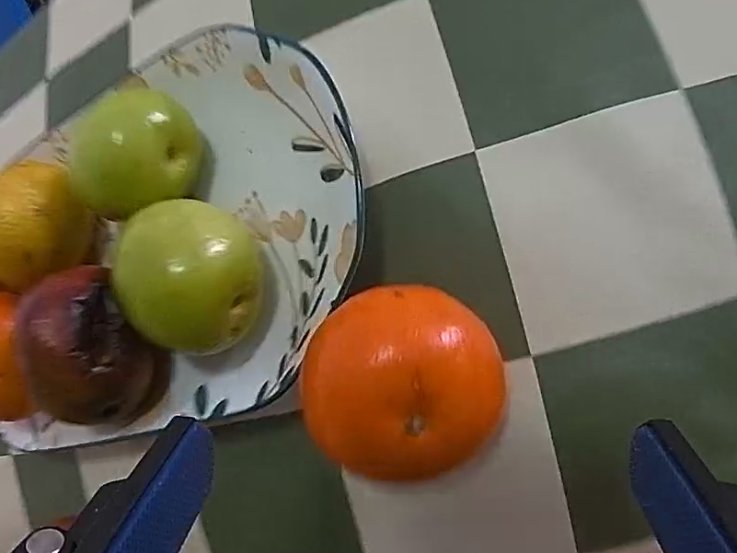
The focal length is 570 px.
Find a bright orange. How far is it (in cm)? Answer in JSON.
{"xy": [402, 383], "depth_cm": 14.9}
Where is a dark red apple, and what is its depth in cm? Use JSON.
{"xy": [83, 344], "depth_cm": 17.8}
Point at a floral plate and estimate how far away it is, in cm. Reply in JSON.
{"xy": [284, 121], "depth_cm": 21.3}
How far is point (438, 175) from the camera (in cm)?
20.4
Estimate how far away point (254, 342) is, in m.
0.206
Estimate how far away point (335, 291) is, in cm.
18.1
